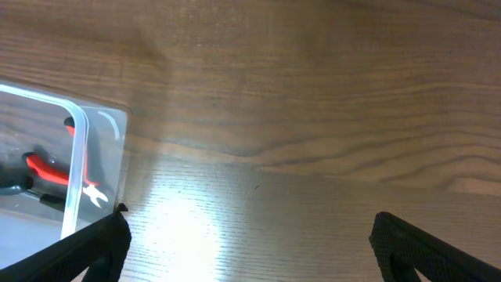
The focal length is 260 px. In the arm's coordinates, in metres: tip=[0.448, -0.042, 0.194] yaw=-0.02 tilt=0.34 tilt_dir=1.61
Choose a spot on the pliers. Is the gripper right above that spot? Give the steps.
Pliers: pixel (47, 169)
Spot straight below the gripper: (252, 153)
Gap right in the image ≈ -0.245 m
Gap up in the image ≈ -0.022 m
Image right, in the arm's axes = (cos(yaw), sin(yaw)) = (cos(-0.02), sin(-0.02)) = (1.000, -0.020)
Image up, in the arm's axes = (-sin(yaw), cos(yaw)) = (0.020, 1.000)
Move = gap right · image right + gap up · image up = -0.245 · (1.000, -0.020) + (-0.022) · (0.020, 1.000) = (-0.245, -0.017) m
Goal = tip + move = (0.448, -0.042) + (-0.245, -0.017) = (0.203, -0.059) m
Distance to move = √((-0.245)² + (-0.017)²) = 0.246 m
Lined up (within 0.02 m)? 0.246 ≥ 0.02, so no
